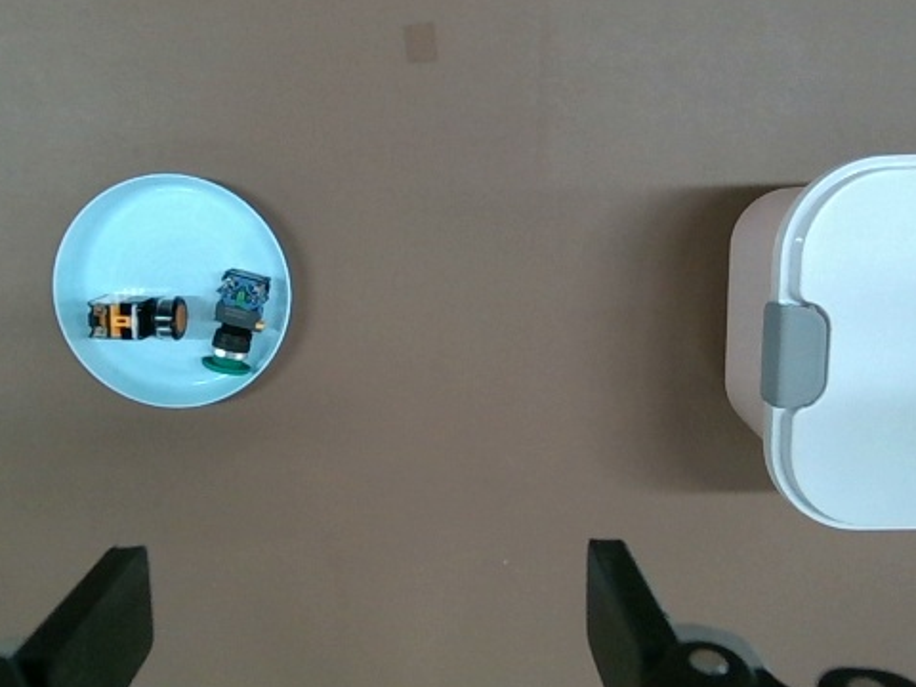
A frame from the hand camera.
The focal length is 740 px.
lateral correction for the switch = left
forward TCP travel left to the switch = 393mm
